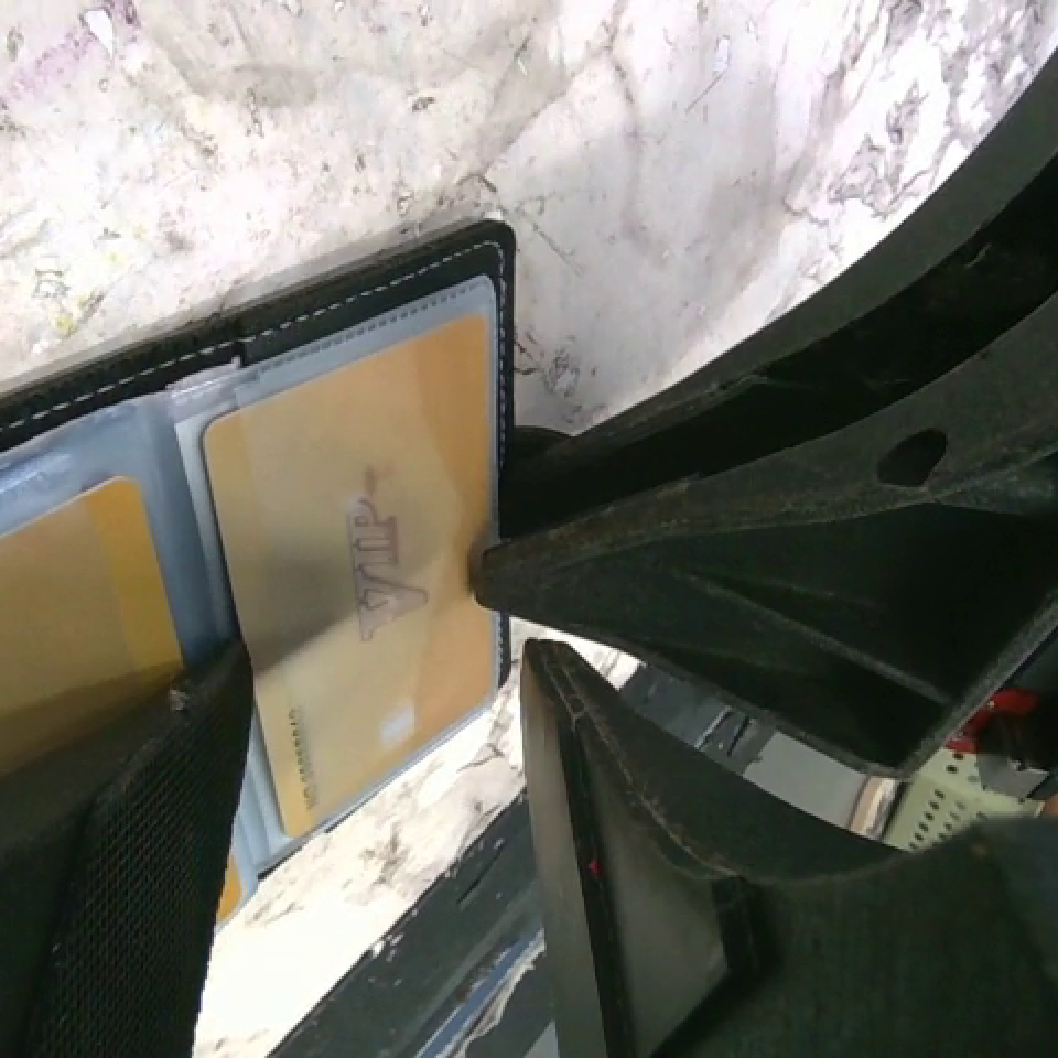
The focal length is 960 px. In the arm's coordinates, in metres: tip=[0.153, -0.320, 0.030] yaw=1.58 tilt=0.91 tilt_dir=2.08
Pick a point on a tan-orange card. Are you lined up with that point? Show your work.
Tan-orange card: pixel (349, 461)
Where the gripper would land, going straight down: (326, 629)
Offset right in the picture ~ 0.006 m
Offset up in the picture ~ 0.028 m
Picture right, in the arm's axes = (cos(yaw), sin(yaw)) = (cos(1.58), sin(1.58)) = (-0.009, 1.000)
Picture up, in the arm's axes = (-sin(yaw), cos(yaw)) = (-1.000, -0.009)
Move = offset right * picture right + offset up * picture up = 0.006 * (-0.009, 1.000) + 0.028 * (-1.000, -0.009) = (-0.028, 0.006) m
New position = tip + move = (0.153, -0.320) + (-0.028, 0.006) = (0.125, -0.314) m
Distance to move = sqrt((-0.028)**2 + 0.006**2) = 0.029 m
Lined up (within 0.02 m)? 0.029 >= 0.02, so no
